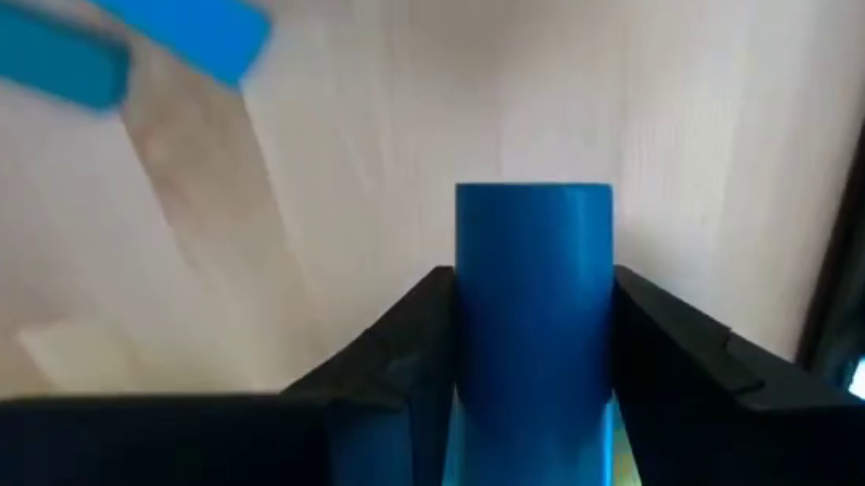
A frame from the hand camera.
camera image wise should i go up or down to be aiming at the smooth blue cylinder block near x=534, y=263 Shift up.
